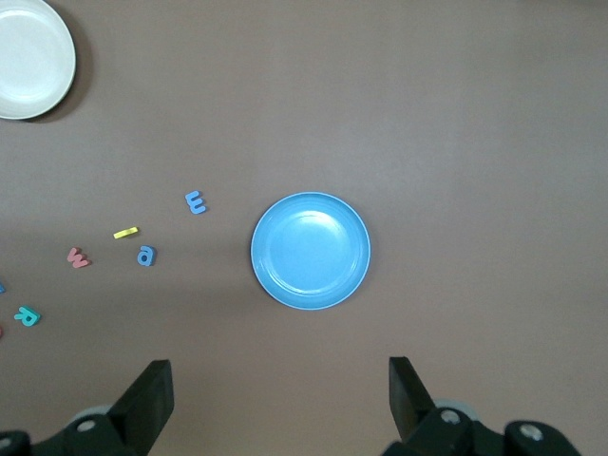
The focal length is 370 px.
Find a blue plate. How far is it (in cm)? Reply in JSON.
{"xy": [311, 251], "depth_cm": 62.7}
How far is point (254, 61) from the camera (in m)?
0.60
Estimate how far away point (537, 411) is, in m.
0.66
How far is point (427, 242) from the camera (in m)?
0.63
